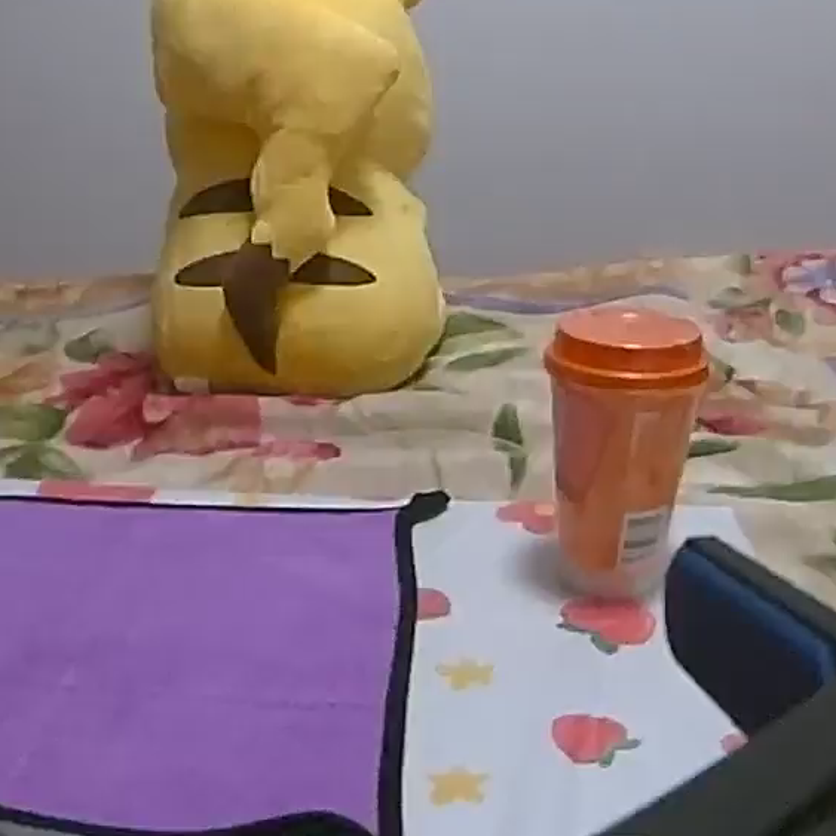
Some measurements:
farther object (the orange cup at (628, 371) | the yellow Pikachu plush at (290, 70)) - The yellow Pikachu plush.
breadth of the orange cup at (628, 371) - 6.6 cm.
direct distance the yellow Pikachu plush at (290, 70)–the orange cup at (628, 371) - 40.5 cm.
